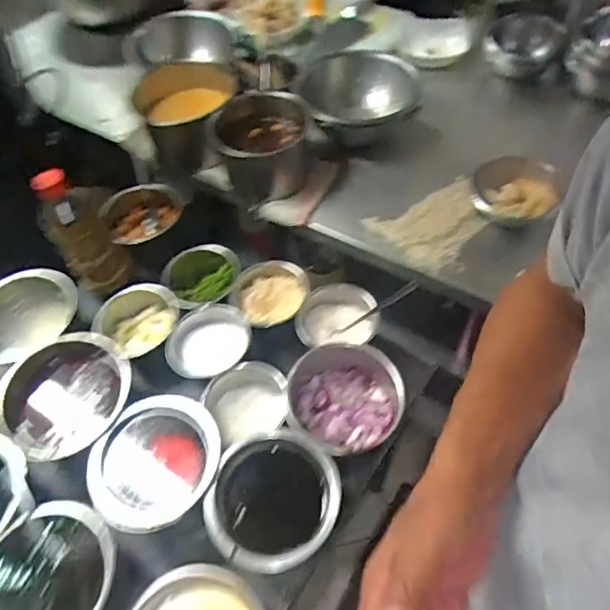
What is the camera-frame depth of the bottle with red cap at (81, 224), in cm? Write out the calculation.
Edges: (62, 169), (100, 295)
Actual size across the view ≈ 20.2 cm
Size in pixels = √((100 - 62)² + (295 - 169)²) = 132 px
Focal length ≈ 510 px
Distance = focal length · actual size / size in pixels = 510 · 20.2 / 132 = 78.0 cm
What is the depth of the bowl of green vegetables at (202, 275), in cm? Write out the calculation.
Edges: (174, 294), (233, 251)
Actual size across the view ≈ 12.3 cm
Size in pixels = √((233 - 174)² + (294 - 251)²) = 73 px
Distance = focal length · actual size / size in pixels = 510 · 12.3 / 73 = 85.9 cm
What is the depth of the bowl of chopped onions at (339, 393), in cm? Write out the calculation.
Edges: (288, 399), (406, 399)
Actual size across the view ≈ 16.8 cm
Size in pixels = 406 - 288 = 118 px
Distance = focal length · actual size / size in pixels = 510 · 16.8 / 118 = 72.6 cm
